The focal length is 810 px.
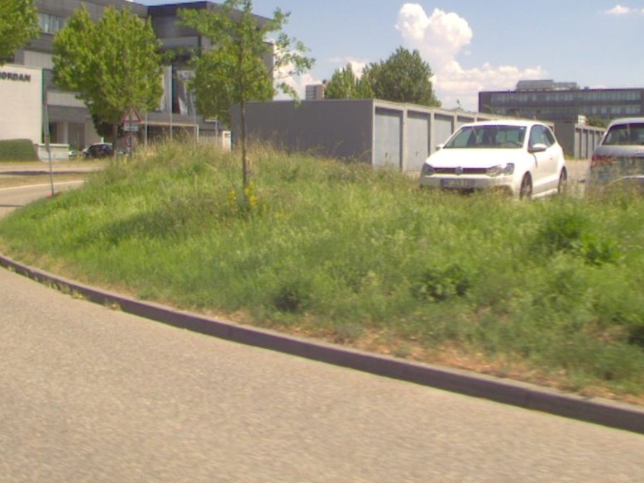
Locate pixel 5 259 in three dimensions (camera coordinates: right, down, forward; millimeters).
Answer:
(-4805, 236, 12646)

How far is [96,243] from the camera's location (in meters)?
12.1

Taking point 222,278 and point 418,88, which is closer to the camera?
point 222,278

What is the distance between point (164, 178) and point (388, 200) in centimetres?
775

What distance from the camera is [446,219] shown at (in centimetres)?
1027

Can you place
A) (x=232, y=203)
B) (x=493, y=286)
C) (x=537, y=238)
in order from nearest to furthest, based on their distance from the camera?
(x=493, y=286)
(x=537, y=238)
(x=232, y=203)

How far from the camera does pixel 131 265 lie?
10037mm

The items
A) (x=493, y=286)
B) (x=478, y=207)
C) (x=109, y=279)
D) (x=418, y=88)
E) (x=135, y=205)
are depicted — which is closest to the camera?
(x=493, y=286)

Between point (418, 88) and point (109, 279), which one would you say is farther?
point (418, 88)

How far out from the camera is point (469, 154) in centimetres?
1231

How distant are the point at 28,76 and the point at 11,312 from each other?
56.4 metres

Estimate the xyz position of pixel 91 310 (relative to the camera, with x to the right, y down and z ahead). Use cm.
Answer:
(-244, 69, 884)

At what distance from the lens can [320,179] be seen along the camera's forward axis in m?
14.4

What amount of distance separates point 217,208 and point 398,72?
68629mm

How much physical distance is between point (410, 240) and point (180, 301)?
273 centimetres

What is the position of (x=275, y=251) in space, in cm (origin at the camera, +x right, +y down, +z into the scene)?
(-54, 10, 966)

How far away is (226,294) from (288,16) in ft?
19.2

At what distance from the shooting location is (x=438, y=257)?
8003 mm

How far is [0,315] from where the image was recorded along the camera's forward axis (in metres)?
8.51

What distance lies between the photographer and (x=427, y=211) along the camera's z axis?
1040 centimetres

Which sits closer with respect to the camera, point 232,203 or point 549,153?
point 232,203

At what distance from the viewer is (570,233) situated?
8294mm

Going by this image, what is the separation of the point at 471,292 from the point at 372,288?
40.3 inches
